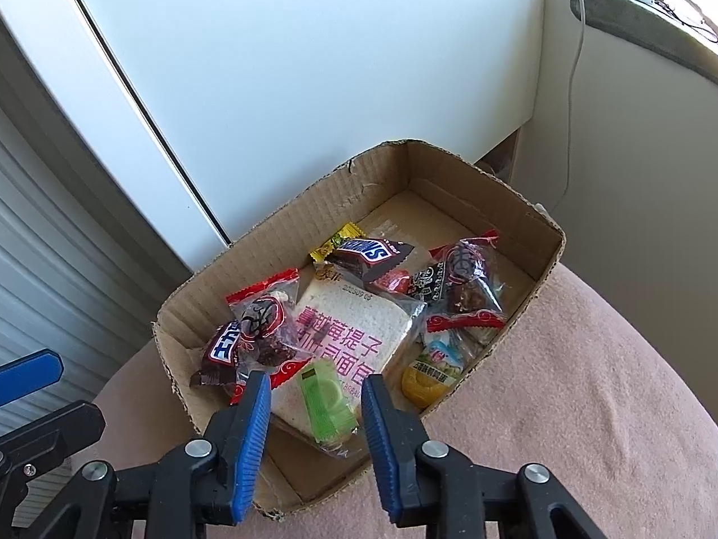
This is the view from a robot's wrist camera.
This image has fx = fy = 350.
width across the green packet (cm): 2
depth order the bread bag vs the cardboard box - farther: cardboard box
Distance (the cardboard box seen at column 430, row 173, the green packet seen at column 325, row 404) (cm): 21
